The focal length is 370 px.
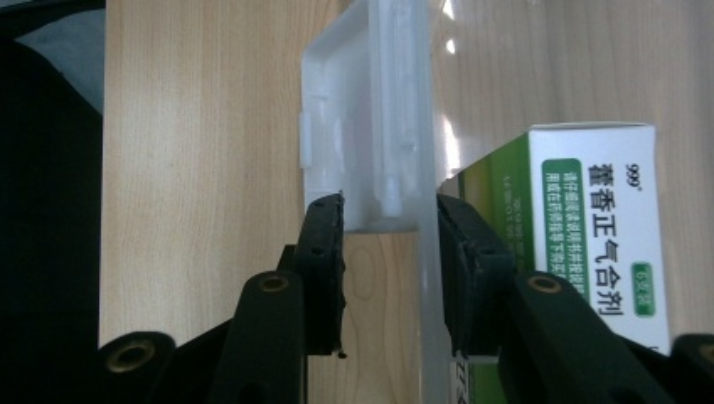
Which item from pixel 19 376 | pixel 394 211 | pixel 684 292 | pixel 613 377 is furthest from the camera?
pixel 19 376

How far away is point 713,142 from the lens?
17.4cm

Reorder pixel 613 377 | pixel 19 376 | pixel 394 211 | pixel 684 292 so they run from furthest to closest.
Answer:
1. pixel 19 376
2. pixel 684 292
3. pixel 394 211
4. pixel 613 377

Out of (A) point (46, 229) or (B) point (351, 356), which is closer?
(B) point (351, 356)

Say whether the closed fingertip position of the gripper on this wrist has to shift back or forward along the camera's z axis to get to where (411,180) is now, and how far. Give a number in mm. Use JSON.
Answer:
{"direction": "back", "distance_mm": 40}

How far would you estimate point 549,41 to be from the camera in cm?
18.1

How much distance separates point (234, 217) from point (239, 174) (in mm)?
22

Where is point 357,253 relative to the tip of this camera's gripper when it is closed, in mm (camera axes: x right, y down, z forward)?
(-8, 18, 63)

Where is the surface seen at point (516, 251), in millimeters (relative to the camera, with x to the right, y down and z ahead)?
(35, 11, 81)

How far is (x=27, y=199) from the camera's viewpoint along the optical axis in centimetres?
23.9

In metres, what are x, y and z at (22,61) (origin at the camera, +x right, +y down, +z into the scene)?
(-0.246, -0.104, 0.269)

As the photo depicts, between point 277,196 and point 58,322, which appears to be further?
point 58,322

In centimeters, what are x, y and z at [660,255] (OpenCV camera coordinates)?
(6.6, 1.2, 7.9)

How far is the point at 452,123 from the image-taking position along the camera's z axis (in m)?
0.179

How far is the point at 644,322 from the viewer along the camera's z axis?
0.255 ft

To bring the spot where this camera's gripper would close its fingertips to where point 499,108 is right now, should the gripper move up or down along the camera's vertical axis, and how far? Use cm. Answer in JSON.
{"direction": "up", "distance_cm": 5.2}

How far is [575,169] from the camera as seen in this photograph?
8.1 cm

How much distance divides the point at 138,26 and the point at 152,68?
25 mm

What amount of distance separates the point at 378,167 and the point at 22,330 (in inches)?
10.68

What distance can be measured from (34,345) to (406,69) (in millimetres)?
280

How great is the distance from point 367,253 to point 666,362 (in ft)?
0.412

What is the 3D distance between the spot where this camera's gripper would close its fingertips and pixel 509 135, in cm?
10.0

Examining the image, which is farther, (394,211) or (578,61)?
(578,61)

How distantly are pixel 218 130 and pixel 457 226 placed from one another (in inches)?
5.66

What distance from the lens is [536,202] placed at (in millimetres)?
82

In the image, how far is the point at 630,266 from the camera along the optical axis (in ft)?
0.257

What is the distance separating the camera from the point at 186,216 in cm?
18.0
